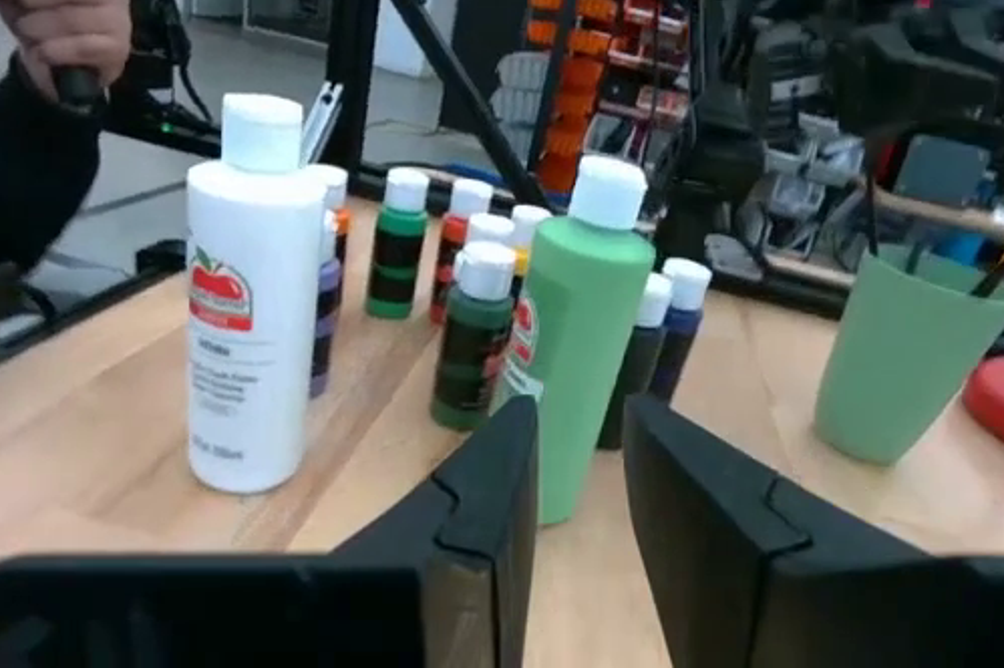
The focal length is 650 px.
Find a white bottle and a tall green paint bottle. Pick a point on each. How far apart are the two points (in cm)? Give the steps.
White bottle: pixel (254, 194), depth ≈ 22.3 cm
Tall green paint bottle: pixel (594, 258), depth ≈ 24.2 cm
Difference across the image ≈ 12.1 cm
Depth difference = 24.2 − 22.3 = 1.9 cm
Total distance = √(difference across the image² + depth difference²) = √(12.1² + 1.9²) = 12.2 cm
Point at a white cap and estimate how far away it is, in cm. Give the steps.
Location: (262, 117)
Opposite edges: (221, 132), (299, 136)
Apparent size = √((299 − 221)² + (136 − 132)²) = 78 px
Real size ≈ 2.6 cm
Distance from the camera = focal length × real size ÷ apparent size = 650 × 2.6 ÷ 78 = 21.7 cm
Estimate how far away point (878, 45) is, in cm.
35.6
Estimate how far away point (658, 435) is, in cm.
8.6
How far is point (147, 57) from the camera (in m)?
0.67
